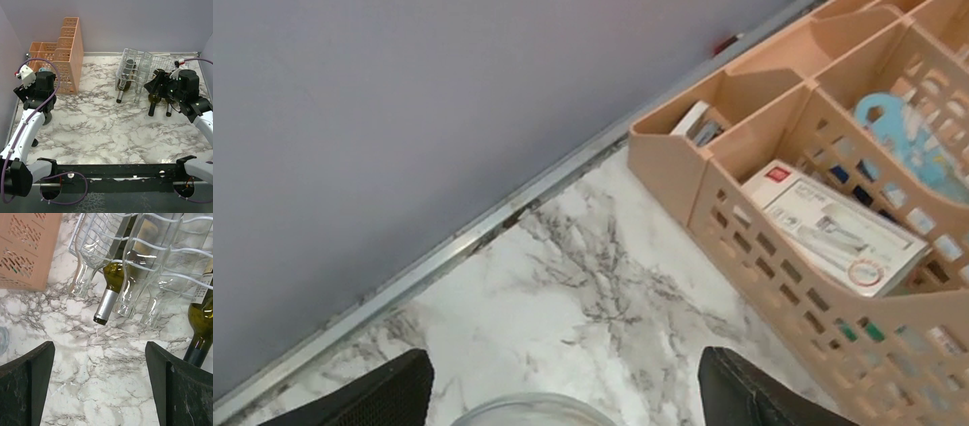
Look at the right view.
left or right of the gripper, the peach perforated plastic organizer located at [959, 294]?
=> right
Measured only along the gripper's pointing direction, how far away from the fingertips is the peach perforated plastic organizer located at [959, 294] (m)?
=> roughly 0.055 meters
